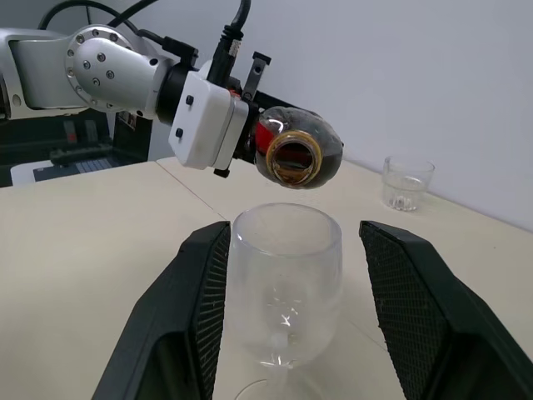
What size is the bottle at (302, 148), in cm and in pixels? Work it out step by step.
Actual size ≈ 5.2 cm
Edges: (255, 145), (342, 151)
Size in pixels = sqrt((342 - 255)^2 + (151 - 145)^2) = 87 px
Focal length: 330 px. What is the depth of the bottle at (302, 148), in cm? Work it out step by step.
Distance from the camera = focal length * actual size / size in pixels = 330 * 5.2 / 87 = 19.7 cm
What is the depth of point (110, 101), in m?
0.24
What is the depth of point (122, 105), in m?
0.24
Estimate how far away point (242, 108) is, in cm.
19.5
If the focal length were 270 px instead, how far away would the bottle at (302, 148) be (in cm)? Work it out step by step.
Distance from the camera = focal length * actual size / size in pixels = 270 * 5.2 / 87 = 16.1 cm
